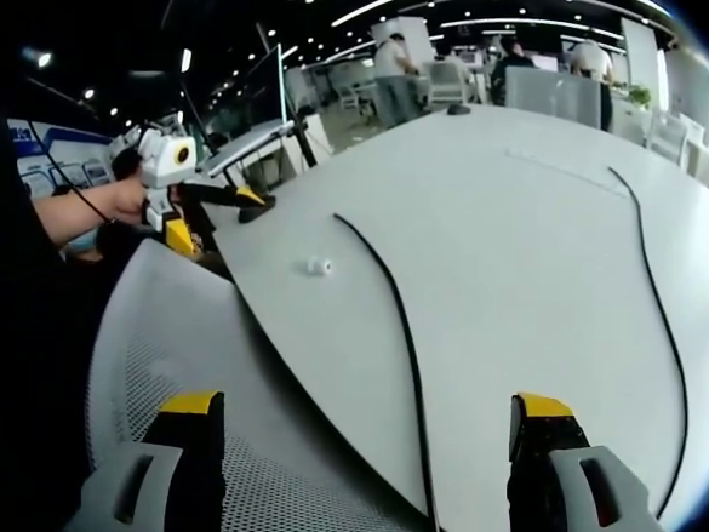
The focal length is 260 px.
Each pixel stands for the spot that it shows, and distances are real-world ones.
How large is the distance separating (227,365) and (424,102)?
3.94 m

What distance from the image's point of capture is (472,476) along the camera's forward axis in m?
0.12

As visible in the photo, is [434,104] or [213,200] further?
[434,104]

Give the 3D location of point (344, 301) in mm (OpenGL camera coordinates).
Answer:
(-11, -40, -287)

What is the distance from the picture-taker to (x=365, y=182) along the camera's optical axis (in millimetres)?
509

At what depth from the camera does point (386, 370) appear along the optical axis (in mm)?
212

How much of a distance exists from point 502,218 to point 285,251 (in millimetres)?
333

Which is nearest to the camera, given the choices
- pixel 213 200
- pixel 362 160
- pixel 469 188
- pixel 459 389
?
pixel 459 389

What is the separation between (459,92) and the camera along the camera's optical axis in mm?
2237

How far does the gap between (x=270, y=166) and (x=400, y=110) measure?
2.14 m

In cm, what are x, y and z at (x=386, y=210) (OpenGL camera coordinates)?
(5.1, 9.0, -40.5)

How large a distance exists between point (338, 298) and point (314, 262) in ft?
0.23

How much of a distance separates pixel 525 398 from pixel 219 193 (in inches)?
15.83

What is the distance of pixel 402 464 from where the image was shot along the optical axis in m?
0.15

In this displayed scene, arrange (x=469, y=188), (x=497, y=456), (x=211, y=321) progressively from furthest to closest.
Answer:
(x=469, y=188), (x=211, y=321), (x=497, y=456)

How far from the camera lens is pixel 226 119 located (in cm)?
385.4

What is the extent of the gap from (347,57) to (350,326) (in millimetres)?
5906

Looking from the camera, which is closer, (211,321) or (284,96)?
(211,321)

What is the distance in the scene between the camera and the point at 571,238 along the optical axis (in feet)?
0.81

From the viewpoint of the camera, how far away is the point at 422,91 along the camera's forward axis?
2940 millimetres

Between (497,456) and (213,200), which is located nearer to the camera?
(497,456)

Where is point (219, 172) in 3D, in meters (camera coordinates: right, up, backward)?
(-0.335, 0.234, -0.546)

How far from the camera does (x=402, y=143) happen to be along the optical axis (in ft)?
2.13
